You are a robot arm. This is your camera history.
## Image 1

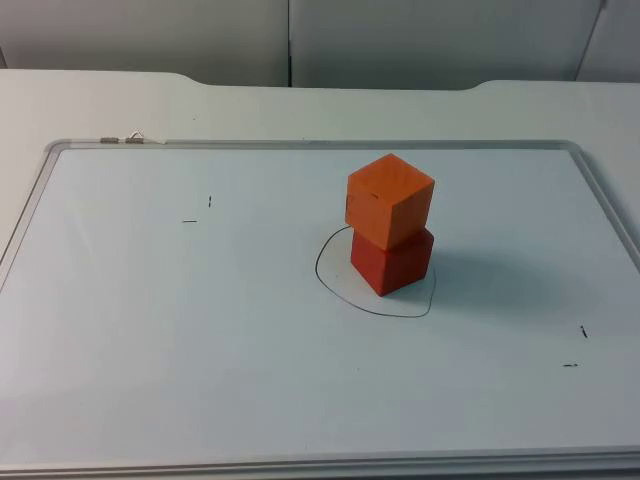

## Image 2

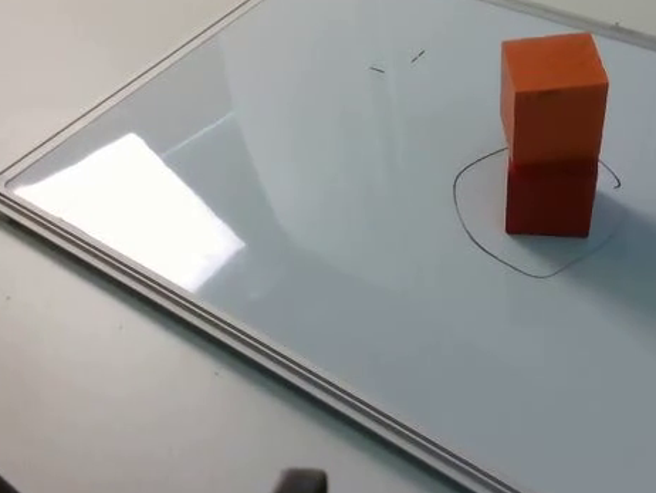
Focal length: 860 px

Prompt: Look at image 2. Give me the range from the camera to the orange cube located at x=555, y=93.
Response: 455 mm, roughly.

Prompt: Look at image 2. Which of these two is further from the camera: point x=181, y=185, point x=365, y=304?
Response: I'd go with point x=181, y=185.

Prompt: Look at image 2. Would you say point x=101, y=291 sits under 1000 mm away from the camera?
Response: Yes.

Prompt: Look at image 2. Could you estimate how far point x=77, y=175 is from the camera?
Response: Its depth is about 619 mm.

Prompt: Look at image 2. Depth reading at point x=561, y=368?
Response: Its depth is about 453 mm.

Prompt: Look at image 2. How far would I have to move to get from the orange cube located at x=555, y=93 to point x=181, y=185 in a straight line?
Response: roughly 264 mm

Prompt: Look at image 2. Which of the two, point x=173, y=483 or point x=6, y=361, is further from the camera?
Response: Point x=6, y=361, by depth.

